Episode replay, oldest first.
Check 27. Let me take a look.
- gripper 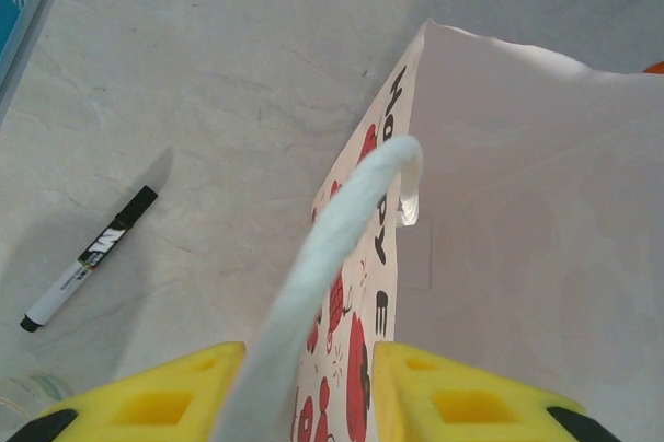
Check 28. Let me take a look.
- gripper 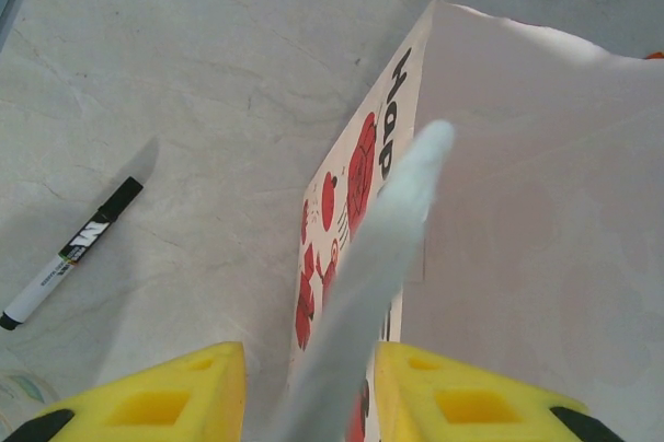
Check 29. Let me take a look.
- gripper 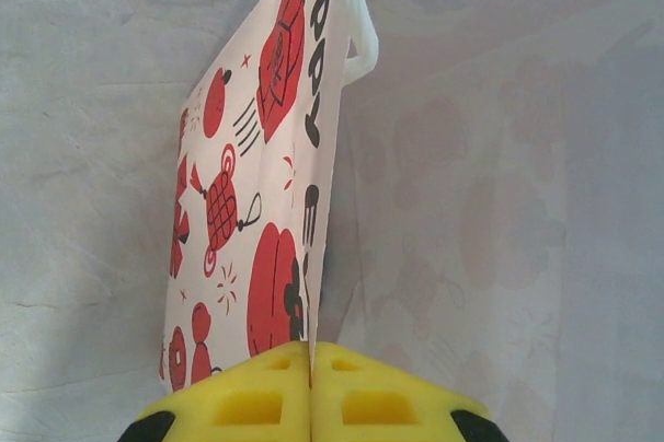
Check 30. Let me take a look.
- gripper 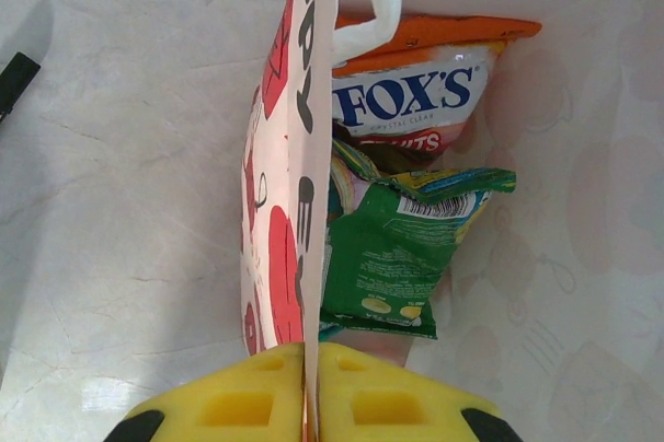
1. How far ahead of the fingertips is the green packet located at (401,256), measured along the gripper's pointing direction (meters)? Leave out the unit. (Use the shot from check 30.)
0.124
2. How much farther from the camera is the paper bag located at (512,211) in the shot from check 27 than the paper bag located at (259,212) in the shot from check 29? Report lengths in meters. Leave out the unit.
0.131
